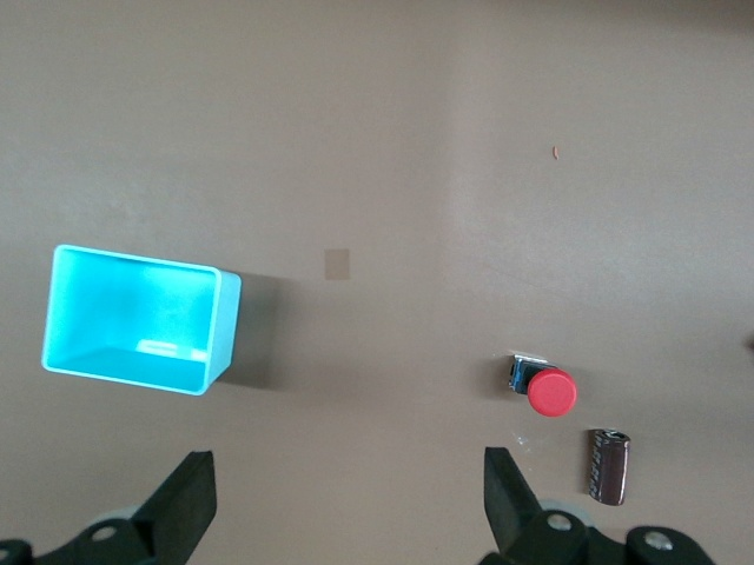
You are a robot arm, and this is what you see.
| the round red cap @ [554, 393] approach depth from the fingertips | 19.1 centimetres |
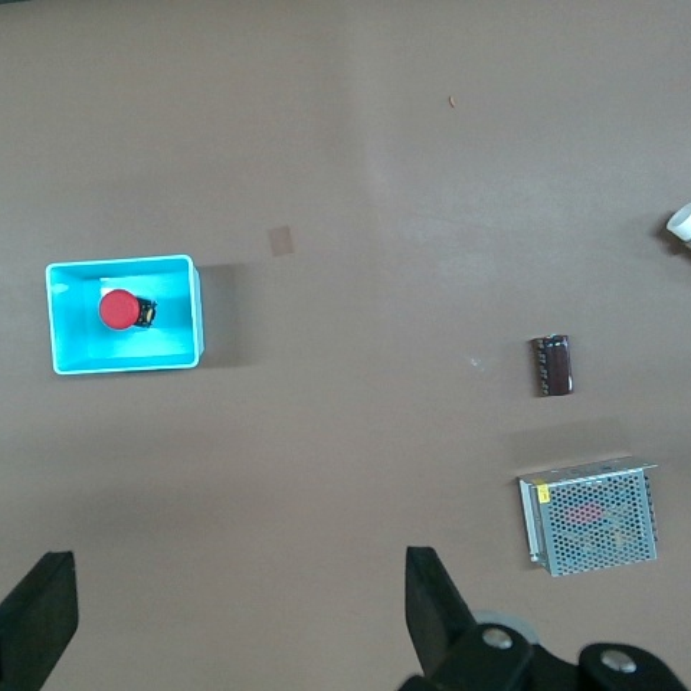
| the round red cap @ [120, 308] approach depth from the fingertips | 37.2 centimetres |
